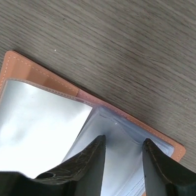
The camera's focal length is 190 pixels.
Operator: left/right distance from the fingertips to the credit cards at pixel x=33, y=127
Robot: left 6.6cm
